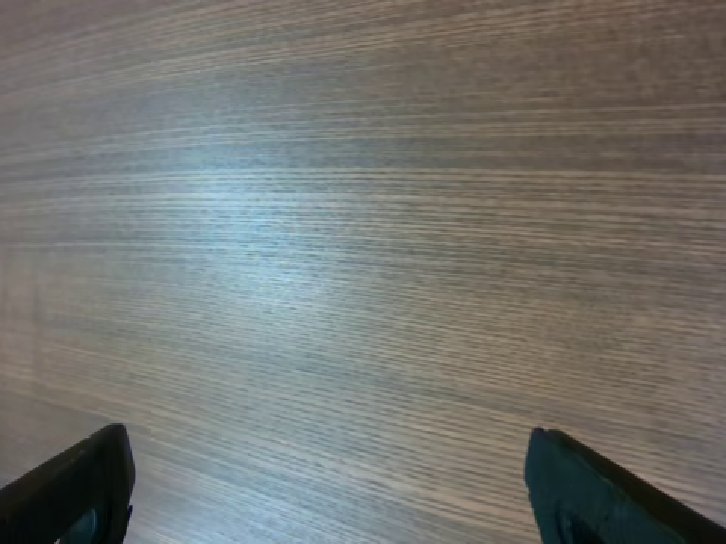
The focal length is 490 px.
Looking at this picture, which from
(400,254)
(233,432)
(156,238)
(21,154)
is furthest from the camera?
(21,154)

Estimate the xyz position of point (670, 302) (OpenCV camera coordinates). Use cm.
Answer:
(11.3, 1.1, 18.5)

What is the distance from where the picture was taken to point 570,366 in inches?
7.78

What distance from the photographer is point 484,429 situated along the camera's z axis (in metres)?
0.209

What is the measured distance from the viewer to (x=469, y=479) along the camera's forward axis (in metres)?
0.212

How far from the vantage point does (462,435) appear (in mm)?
213

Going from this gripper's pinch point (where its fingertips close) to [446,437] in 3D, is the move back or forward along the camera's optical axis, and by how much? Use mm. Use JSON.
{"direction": "forward", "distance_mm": 121}

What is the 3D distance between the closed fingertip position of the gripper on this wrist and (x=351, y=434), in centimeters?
14.4

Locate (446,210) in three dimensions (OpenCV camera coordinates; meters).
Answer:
(0.036, -0.027, 0.217)

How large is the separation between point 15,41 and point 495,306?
14.71 inches

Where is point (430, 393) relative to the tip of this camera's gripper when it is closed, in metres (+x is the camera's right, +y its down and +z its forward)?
(0.034, 0.019, 0.124)

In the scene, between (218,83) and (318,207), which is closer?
(318,207)

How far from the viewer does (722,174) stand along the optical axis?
18.0cm

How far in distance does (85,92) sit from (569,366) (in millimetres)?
321

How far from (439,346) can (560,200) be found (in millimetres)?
79

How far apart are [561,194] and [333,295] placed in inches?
4.31

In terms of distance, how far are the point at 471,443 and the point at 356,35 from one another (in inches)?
7.65

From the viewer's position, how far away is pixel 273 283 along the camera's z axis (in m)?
0.250

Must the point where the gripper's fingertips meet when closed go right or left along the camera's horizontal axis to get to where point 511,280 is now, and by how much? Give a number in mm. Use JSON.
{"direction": "right", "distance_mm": 66}

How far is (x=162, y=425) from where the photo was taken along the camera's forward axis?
0.277 m

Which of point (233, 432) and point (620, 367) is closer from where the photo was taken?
point (620, 367)

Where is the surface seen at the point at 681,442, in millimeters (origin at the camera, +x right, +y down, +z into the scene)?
(116, 62, 183)

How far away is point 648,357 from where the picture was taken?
18.8cm

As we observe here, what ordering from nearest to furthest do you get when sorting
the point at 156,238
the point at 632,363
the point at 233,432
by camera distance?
the point at 632,363, the point at 233,432, the point at 156,238

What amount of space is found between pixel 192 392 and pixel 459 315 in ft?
0.508

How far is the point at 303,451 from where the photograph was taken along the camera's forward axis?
0.242 metres

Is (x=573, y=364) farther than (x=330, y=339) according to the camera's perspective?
No
